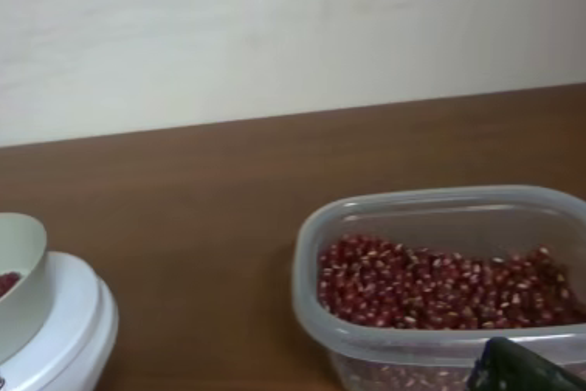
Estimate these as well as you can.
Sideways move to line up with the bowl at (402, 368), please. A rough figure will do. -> Best guess: 8 cm to the right.
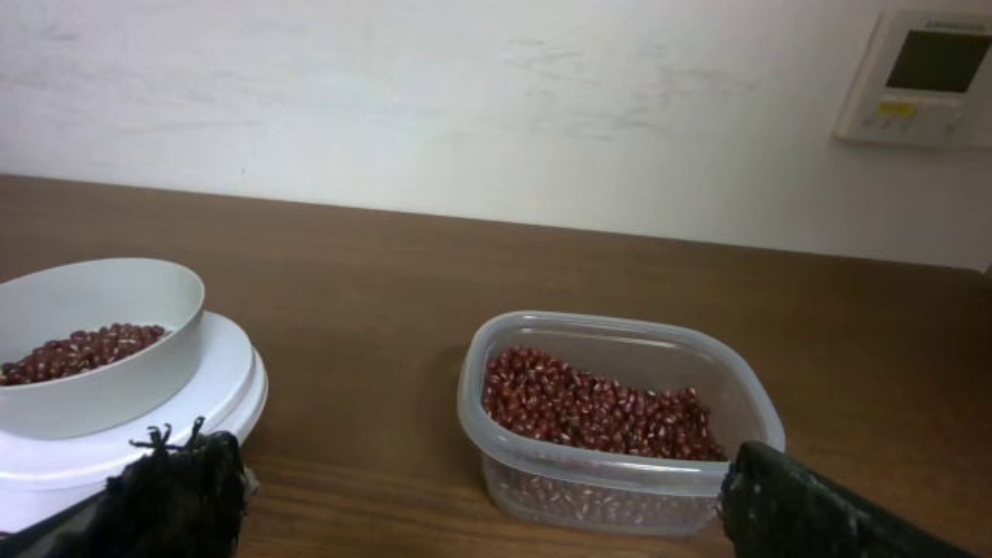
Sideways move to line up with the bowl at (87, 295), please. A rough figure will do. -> Best guess: 25 cm to the left.
